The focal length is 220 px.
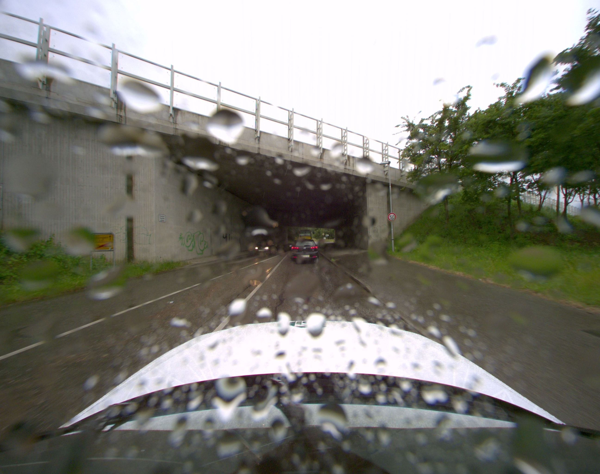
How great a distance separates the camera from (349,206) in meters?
33.4

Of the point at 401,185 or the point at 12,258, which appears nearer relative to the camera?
the point at 12,258

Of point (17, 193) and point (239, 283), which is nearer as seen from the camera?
point (239, 283)

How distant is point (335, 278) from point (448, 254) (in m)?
6.85

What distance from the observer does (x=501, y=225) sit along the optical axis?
17.6 metres

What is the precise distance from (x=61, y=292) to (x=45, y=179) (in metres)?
7.98

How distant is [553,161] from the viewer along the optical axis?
10.00 metres

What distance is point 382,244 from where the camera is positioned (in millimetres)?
20491

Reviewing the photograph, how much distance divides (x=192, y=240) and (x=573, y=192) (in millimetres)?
21413

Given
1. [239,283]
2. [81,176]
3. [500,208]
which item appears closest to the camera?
[239,283]

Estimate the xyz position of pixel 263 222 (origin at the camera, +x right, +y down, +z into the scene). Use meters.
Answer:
(-6.80, -2.22, 37.46)

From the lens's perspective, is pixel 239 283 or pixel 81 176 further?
pixel 81 176

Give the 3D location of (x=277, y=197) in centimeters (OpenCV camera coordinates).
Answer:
(-328, -474, 2790)

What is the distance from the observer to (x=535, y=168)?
36.8 feet

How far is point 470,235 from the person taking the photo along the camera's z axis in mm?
17115

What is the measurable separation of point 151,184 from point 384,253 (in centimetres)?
1532

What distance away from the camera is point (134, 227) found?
1245 cm

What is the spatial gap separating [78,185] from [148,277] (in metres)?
6.73

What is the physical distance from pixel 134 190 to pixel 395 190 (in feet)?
71.7

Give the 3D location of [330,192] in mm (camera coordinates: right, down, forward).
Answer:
(2946, -4687, 24987)

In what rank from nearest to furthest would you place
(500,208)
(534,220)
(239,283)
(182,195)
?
(239,283)
(182,195)
(534,220)
(500,208)

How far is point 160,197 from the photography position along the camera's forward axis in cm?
1350

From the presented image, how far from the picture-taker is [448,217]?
21019 mm
